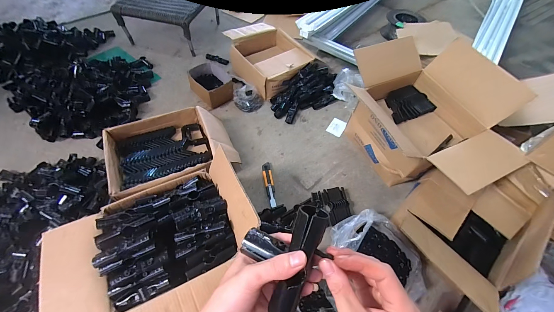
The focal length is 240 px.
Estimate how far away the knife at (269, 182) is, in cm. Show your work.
Edges: (265, 162), (273, 208)
Actual span across the line of sight ≈ 17.1 cm
Span in the image = √((273 − 265)² + (208 − 162)²) = 47 px
Depth = focal length × actual span / span in the image = 240 × 17.1 / 47 = 87.3 cm
